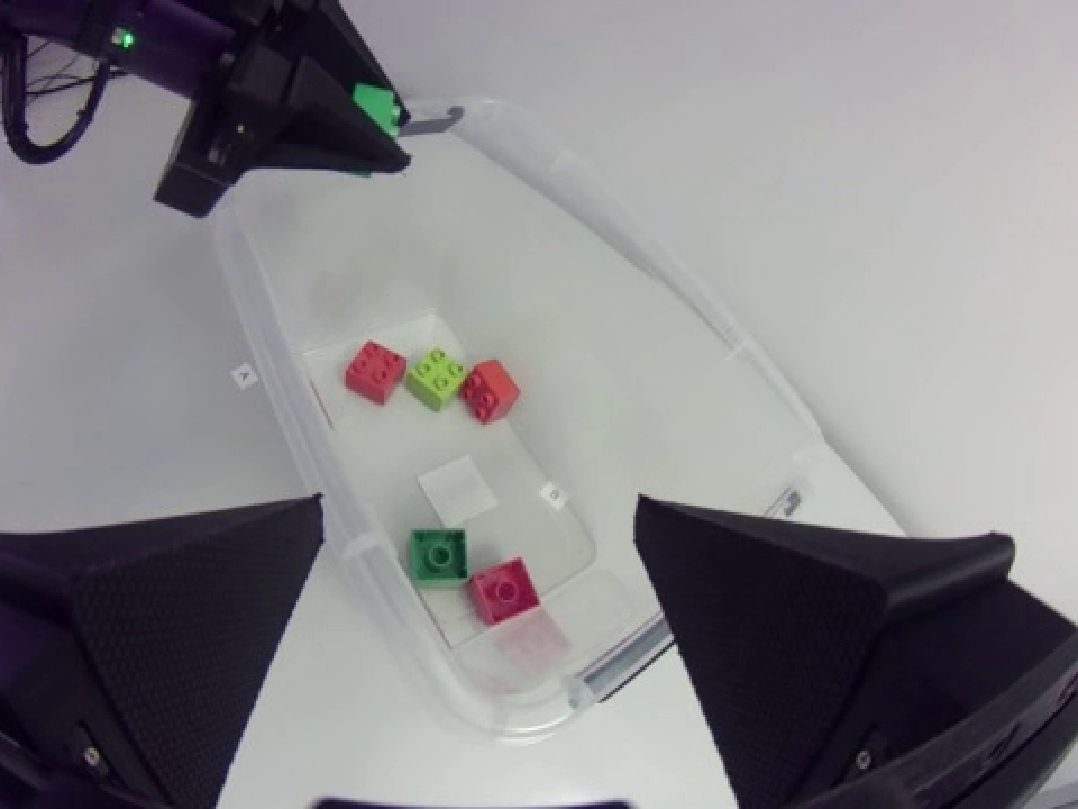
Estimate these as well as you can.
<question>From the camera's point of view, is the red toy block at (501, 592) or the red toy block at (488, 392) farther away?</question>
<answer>The red toy block at (488, 392) is further away.</answer>
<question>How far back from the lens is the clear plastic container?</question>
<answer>The depth is 12.3 inches.</answer>
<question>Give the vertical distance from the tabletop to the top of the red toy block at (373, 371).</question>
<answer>It reaches 1.0 inches.</answer>
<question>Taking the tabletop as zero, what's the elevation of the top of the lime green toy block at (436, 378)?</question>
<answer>It reaches 1.0 inches.</answer>
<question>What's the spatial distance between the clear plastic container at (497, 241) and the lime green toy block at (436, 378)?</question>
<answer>Around 4.0 inches, point to point.</answer>
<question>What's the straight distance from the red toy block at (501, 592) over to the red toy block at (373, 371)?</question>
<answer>Close to 6.4 inches.</answer>
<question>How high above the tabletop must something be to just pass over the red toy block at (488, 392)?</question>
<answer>Its top is 1.4 inches up.</answer>
